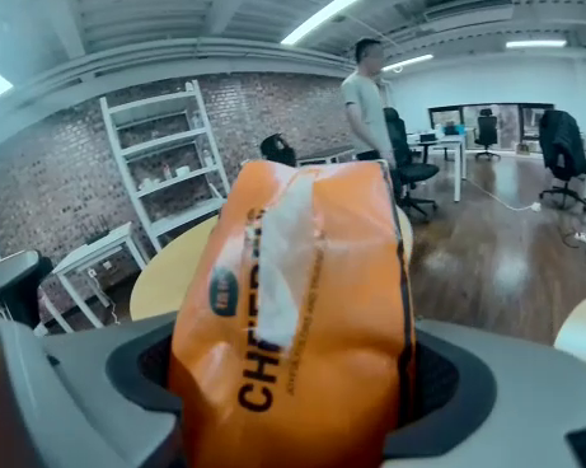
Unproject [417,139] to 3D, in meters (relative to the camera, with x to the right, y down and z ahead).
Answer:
(1.578, -1.159, 1.991)

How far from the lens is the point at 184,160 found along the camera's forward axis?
2.199 m

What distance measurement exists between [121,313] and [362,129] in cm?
277.0

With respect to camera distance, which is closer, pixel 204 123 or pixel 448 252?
pixel 448 252

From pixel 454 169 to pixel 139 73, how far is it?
5375mm

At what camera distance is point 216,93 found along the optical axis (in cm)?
220.9

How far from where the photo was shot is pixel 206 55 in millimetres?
1771

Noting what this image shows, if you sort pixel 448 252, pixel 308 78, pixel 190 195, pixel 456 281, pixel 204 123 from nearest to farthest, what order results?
pixel 456 281 < pixel 448 252 < pixel 204 123 < pixel 190 195 < pixel 308 78

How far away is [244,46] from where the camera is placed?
187.7 cm

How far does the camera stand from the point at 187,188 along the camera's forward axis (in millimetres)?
2303

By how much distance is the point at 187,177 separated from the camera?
1772 millimetres

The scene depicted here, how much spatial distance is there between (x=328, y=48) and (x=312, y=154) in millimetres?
2486

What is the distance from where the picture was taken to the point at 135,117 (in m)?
1.526

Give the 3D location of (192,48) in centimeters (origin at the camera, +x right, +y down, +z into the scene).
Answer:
(-122.4, -222.6, 154.2)

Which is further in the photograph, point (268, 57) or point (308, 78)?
point (308, 78)

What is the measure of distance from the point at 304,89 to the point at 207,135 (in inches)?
96.72

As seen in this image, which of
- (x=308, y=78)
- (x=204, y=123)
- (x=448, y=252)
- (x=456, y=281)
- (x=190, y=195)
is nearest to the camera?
(x=456, y=281)

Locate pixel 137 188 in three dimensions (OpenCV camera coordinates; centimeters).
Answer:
(-190.6, -52.2, 191.5)

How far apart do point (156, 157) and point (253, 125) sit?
150.5 centimetres

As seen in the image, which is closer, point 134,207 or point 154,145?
point 154,145

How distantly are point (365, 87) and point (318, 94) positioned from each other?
114.19 inches

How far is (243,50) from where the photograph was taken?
1910 mm

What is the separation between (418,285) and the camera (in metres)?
1.132
